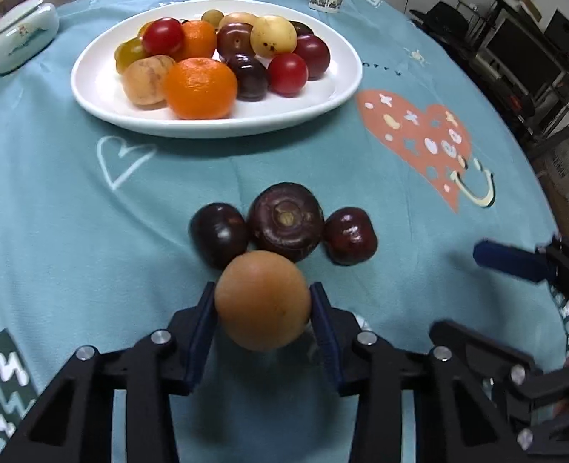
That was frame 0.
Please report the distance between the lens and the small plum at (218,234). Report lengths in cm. 11.8 cm
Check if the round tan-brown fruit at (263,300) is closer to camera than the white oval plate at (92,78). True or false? true
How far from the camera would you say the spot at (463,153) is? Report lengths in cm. 22.1 cm
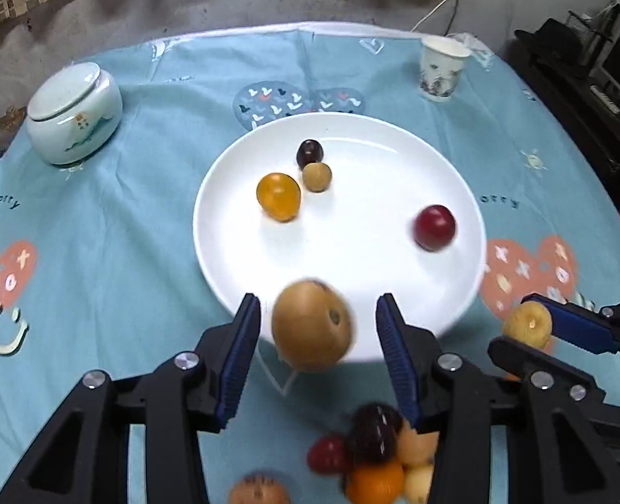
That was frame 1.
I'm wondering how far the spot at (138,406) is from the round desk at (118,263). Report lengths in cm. 23.1 cm
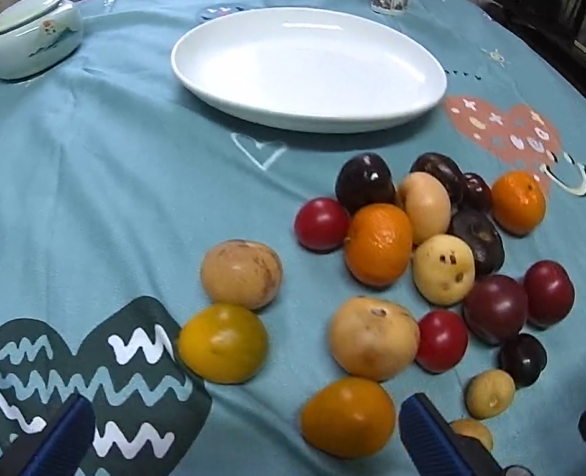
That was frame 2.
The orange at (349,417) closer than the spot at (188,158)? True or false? true
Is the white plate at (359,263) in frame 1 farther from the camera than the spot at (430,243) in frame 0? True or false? true
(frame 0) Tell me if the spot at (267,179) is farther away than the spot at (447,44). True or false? false
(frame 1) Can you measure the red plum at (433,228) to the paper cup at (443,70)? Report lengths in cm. 25.2 cm
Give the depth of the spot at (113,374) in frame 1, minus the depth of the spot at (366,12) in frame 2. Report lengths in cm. -27.6 cm
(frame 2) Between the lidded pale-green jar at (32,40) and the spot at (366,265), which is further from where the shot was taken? the lidded pale-green jar at (32,40)
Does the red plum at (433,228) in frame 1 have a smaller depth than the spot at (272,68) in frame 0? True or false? false
